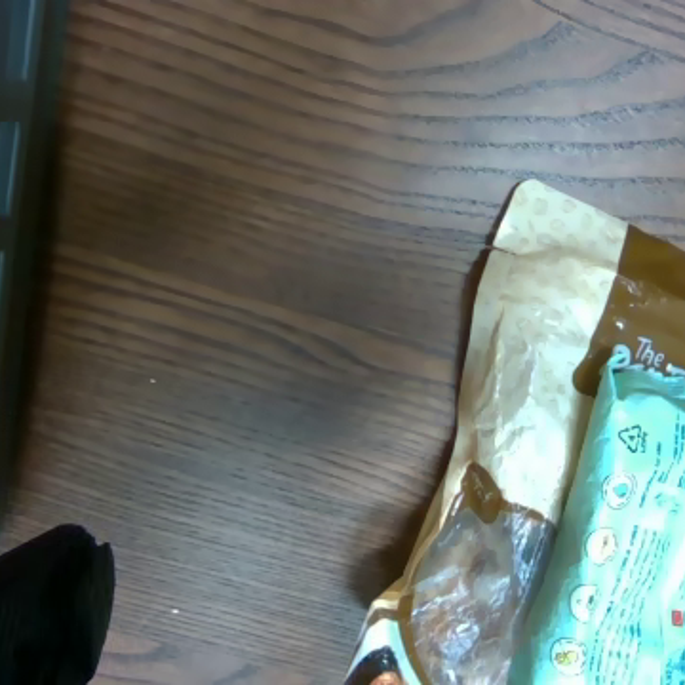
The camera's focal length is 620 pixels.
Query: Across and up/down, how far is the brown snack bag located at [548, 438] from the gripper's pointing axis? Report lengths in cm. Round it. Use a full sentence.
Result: It's 5 cm to the right and 5 cm down in the gripper's frame.
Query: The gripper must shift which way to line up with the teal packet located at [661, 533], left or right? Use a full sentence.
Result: With respect to the fingers, the teal packet located at [661, 533] is located on the right.
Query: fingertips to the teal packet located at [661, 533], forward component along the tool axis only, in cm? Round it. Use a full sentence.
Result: Measured along the approach axis, the fingertips are short of the teal packet located at [661, 533] by 9 cm.
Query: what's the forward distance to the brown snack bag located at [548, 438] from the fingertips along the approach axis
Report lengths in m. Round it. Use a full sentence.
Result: The axial distance from the jaws to the brown snack bag located at [548, 438] is 0.11 m.
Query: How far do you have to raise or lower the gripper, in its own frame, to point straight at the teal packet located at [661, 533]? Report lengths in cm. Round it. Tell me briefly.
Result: It's 8 cm down.
